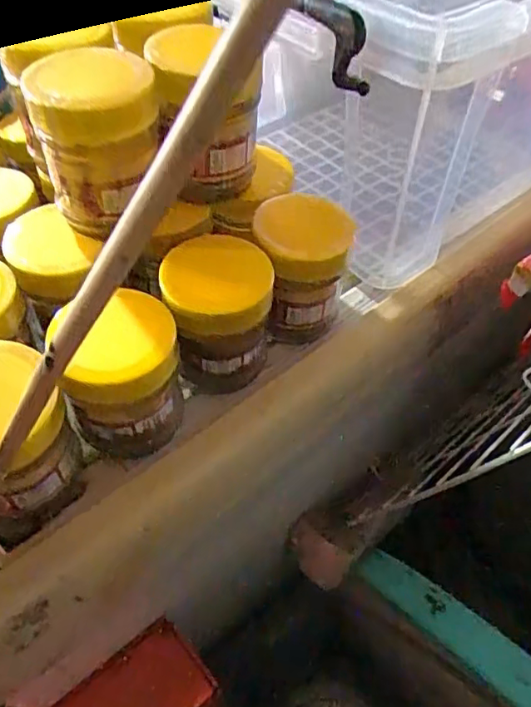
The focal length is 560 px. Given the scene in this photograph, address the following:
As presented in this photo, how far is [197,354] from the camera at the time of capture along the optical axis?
0.35m

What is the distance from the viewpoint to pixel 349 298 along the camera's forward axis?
18.06 inches

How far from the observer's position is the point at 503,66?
0.37 m

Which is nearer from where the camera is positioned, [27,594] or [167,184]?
[27,594]

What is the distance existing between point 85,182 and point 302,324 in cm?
17.4

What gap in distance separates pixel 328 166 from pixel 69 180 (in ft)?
1.05

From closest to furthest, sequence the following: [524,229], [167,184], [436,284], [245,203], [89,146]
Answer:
1. [89,146]
2. [167,184]
3. [245,203]
4. [436,284]
5. [524,229]

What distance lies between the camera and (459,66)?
0.31 m

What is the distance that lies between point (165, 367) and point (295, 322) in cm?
12.5

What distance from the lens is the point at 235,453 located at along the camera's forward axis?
0.40 metres

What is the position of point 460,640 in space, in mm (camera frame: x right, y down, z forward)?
(167, 246, 480)

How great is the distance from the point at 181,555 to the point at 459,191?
0.40 meters

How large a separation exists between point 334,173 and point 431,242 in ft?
0.48

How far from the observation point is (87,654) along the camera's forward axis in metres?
0.36

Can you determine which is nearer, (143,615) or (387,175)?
(143,615)

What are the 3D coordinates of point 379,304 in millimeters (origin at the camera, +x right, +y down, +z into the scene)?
(91, -39, 447)

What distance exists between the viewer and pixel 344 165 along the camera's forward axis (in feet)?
1.80

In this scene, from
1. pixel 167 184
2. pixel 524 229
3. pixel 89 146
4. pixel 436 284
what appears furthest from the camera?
pixel 524 229

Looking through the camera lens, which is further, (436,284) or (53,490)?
(436,284)

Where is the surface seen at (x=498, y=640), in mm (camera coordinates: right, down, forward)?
(196, 241, 471)

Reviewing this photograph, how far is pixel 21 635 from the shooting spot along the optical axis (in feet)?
0.98

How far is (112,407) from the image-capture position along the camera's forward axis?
0.31 meters

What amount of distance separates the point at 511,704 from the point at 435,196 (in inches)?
16.47
